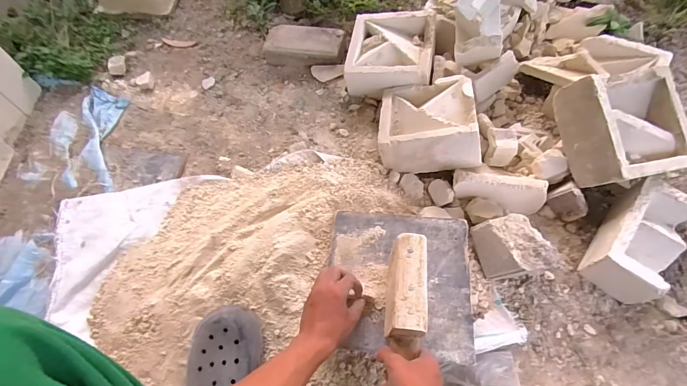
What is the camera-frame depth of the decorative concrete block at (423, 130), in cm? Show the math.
Edges: (378, 128), (479, 128)
Real size parallel to the image plane ≈ 22.7 cm
Apparent size = 479 − 378 = 101 px
Focal length ≈ 360 px
Distance = focal length × real size ÷ apparent size = 360 × 22.7 ÷ 101 = 80.9 cm
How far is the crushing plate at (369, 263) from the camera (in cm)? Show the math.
Edges: (441, 218), (441, 361)
Real size parallel to the image plane ≈ 24.6 cm
Apparent size = 361 − 218 = 143 px
Distance = focal length × real size ÷ apparent size = 360 × 24.6 ÷ 143 = 61.9 cm
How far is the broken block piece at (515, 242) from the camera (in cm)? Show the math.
Edges: (481, 268), (555, 247)
Real size parallel to the image plane ≈ 14.2 cm
Apparent size = √((555 − 481)² + (268 − 247)²) = 77 px
Distance = focal length × real size ÷ apparent size = 360 × 14.2 ÷ 77 = 66.4 cm
